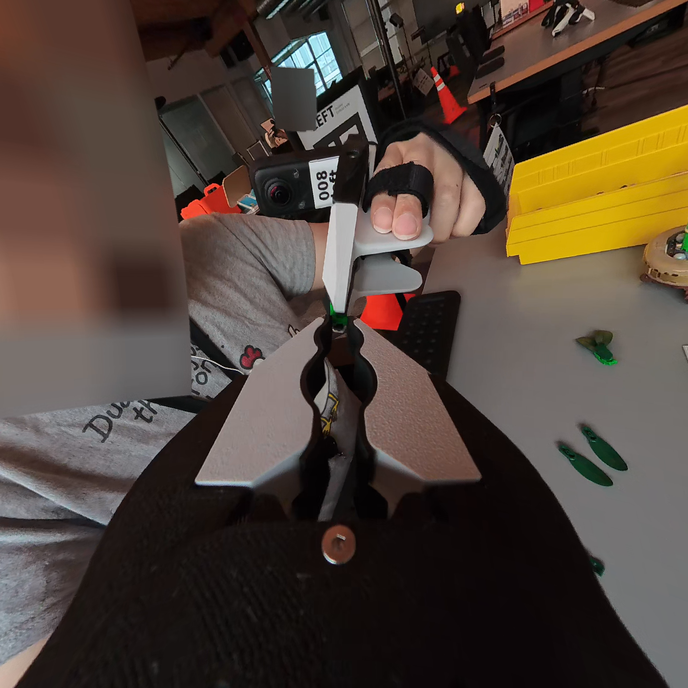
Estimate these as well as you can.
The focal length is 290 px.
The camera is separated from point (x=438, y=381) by 92 millimeters.
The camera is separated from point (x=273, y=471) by 66 millimeters.
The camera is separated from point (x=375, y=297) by 1596 millimeters.
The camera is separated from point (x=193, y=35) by 4913 millimeters.
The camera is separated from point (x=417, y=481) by 64 millimeters.
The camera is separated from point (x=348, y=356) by 698 millimeters.
